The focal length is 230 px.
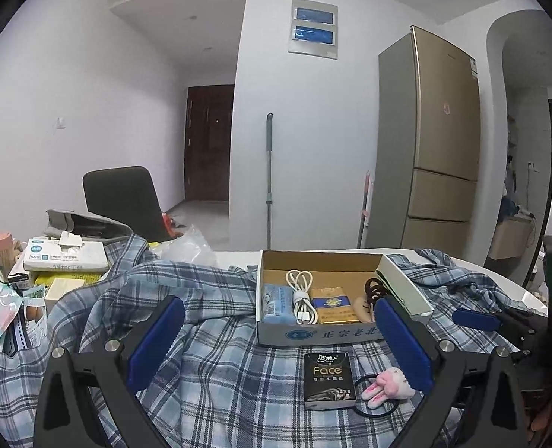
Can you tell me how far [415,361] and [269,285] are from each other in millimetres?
272

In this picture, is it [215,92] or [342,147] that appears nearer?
[342,147]

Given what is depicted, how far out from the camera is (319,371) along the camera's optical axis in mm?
187

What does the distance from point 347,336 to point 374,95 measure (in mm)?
1538

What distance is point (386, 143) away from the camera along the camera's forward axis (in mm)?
1223

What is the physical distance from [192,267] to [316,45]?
5.032 ft

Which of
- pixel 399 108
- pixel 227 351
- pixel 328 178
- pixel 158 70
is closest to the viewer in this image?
pixel 227 351

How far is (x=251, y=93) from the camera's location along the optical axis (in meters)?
1.246

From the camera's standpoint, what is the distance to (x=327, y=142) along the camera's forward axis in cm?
135.5

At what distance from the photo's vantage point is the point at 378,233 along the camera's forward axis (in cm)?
134.9

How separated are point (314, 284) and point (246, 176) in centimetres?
112.4

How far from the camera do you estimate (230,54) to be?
2.654 metres

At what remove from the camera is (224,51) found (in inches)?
100.38

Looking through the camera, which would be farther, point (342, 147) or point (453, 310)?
point (342, 147)

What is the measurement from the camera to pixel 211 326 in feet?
0.836

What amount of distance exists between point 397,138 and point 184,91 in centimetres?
367.8

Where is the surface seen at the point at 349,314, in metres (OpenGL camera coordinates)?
(0.095, -0.118, -0.269)

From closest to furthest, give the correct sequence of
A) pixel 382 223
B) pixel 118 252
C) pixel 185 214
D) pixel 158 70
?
pixel 118 252 < pixel 382 223 < pixel 158 70 < pixel 185 214

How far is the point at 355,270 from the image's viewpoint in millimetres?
416

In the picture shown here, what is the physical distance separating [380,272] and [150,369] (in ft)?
1.396

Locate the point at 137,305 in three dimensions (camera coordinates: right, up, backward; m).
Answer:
(-0.166, -0.096, -0.225)

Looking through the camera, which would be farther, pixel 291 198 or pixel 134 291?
pixel 291 198

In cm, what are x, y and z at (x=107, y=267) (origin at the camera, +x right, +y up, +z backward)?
(-29.1, -7.2, -31.0)
